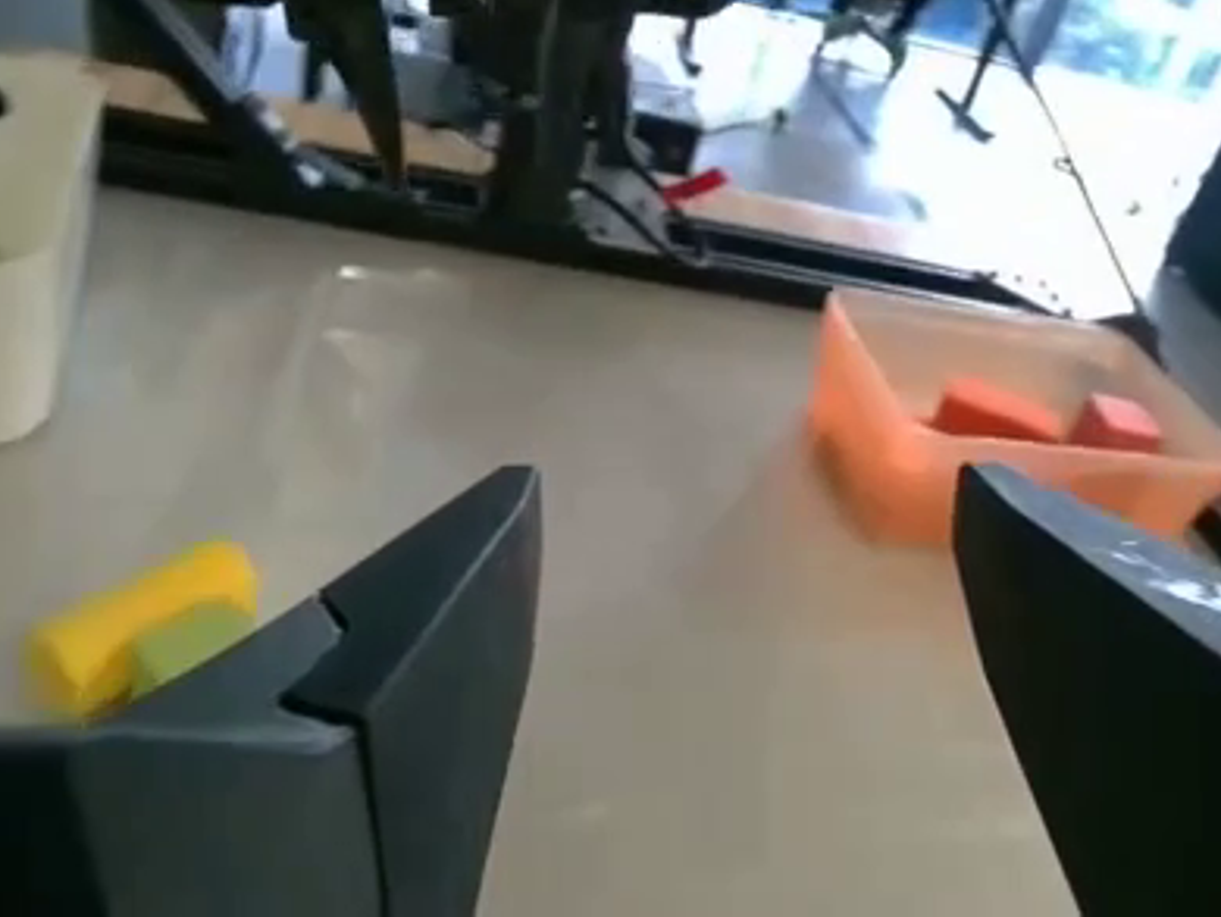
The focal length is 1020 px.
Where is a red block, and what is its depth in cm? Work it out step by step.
Position in the image: (1116, 427)
Edges: (1077, 419), (1161, 428)
Span in the image = √((1161 - 1077)² + (428 - 419)²) = 84 px
Actual span ≈ 3.8 cm
Distance = focal length × actual span / span in the image = 1020 × 3.8 / 84 = 46.1 cm
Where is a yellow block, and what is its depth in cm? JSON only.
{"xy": [79, 640], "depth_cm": 28.0}
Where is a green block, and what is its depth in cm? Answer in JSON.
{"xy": [164, 646], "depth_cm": 28.4}
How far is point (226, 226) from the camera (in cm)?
54.9
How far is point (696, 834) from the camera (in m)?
0.309
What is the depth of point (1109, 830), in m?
0.078
